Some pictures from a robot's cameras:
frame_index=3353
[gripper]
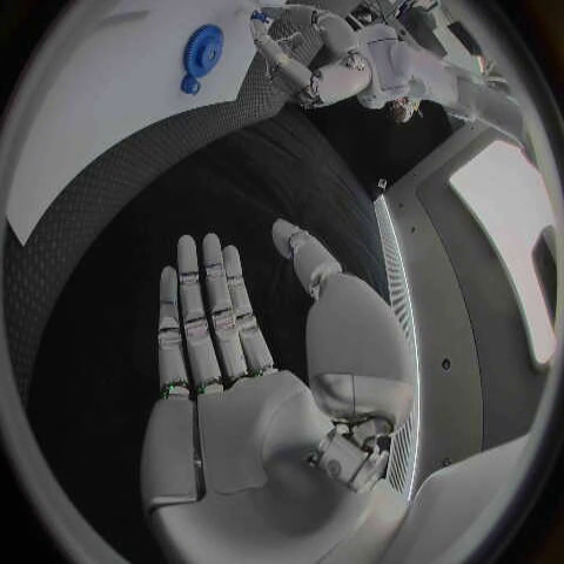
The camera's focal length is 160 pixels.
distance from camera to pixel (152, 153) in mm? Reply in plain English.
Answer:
Seen from the camera, pixel (152, 153) lies at a depth of 151 mm.
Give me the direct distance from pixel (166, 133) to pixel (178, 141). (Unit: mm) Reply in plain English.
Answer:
The 3D distance between pixel (166, 133) and pixel (178, 141) comes to 38 mm.
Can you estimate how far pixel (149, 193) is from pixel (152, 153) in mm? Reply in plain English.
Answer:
Straight-line distance, pixel (152, 153) to pixel (149, 193): 51 mm.
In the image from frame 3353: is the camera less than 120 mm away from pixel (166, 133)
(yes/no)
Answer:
no
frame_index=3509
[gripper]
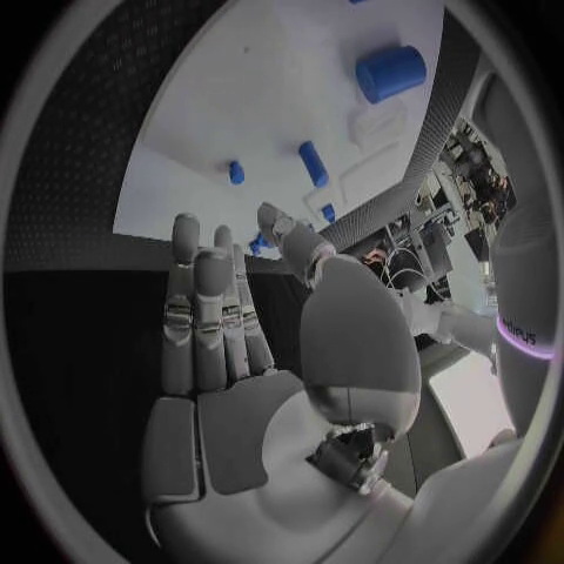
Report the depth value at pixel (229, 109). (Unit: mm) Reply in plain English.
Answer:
From the look of it, pixel (229, 109) is 85 mm from the camera.
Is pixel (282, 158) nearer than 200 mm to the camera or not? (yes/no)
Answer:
yes
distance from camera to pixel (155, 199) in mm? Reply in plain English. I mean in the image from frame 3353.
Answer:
Seen from the camera, pixel (155, 199) lies at a depth of 187 mm.
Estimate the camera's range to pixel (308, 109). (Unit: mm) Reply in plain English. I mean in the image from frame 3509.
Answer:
Pixel (308, 109) has a depth from the camera of 109 mm.
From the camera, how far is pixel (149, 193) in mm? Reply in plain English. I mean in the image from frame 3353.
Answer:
The camera is separated from pixel (149, 193) by 181 mm.
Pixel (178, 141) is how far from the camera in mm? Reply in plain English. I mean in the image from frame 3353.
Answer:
Looking through the camera, pixel (178, 141) is about 188 mm away.
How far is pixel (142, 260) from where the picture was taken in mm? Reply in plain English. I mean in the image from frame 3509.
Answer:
Seen from the camera, pixel (142, 260) lies at a depth of 197 mm.
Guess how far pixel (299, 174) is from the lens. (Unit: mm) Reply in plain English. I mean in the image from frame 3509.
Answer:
The depth at pixel (299, 174) is 186 mm.
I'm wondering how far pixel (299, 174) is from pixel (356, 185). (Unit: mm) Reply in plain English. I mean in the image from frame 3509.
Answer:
From pixel (356, 185) to pixel (299, 174) it is 136 mm.
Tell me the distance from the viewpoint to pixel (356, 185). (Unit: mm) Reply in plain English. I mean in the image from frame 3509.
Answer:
The estimated depth of pixel (356, 185) from the camera is 250 mm.
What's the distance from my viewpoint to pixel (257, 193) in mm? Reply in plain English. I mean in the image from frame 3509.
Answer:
Pixel (257, 193) sits 190 mm from the camera.
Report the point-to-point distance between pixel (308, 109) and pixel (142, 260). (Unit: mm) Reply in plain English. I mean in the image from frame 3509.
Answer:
The estimated distance from pixel (142, 260) to pixel (308, 109) is 279 mm.
